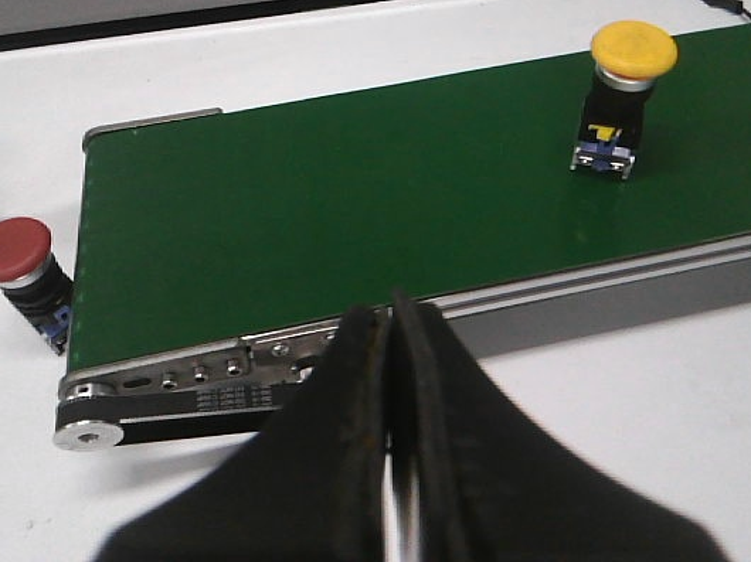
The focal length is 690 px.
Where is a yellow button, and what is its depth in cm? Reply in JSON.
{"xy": [629, 48], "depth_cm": 30.6}
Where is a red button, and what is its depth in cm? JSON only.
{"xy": [14, 244], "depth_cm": 34.4}
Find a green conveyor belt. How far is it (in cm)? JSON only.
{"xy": [267, 218], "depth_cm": 35.5}
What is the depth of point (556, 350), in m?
0.378
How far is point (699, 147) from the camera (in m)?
0.374
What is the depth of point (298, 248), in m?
0.342
